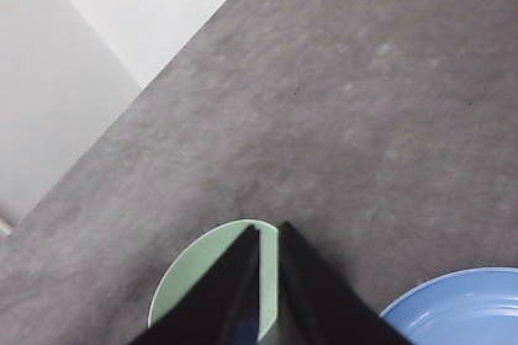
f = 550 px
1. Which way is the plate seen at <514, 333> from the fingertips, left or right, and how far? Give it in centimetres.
16.6 centimeters right
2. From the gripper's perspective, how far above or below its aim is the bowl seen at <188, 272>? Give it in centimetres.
26.9 centimeters down
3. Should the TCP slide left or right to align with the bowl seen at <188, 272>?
Left
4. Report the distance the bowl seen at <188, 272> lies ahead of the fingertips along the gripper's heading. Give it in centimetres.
Approx. 33.9 centimeters
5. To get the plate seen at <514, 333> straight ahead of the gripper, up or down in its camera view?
Down
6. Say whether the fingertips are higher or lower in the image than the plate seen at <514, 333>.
Higher
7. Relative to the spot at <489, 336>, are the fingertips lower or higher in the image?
Higher
